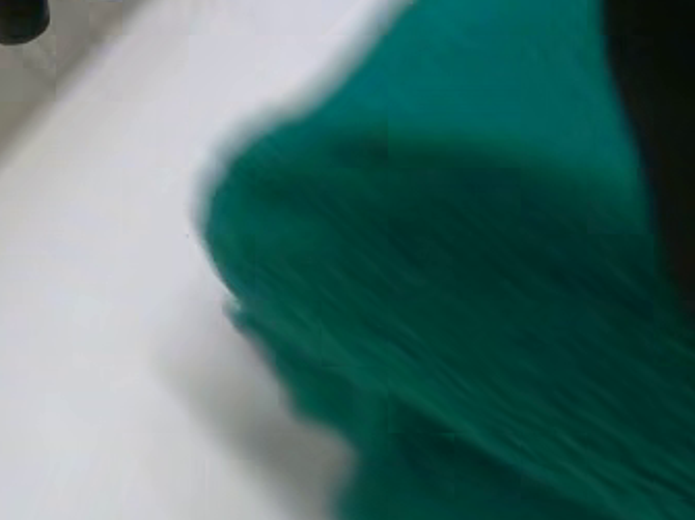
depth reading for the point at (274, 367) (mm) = 264
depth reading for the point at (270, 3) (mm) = 477
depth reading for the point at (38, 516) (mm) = 285
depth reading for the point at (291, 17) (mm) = 440
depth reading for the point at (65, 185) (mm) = 499
